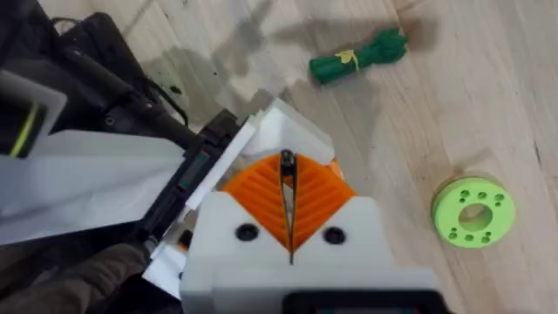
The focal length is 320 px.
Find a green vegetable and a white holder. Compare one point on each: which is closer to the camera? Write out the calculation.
Green vegetable: pixel (357, 57), depth ≈ 33.4 cm
White holder: pixel (292, 129), depth ≈ 20.0 cm
Comparison: 20.0 < 33.4
Answer: white holder
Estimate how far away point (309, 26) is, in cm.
34.9
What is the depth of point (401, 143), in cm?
38.0
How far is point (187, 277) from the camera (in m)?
0.114
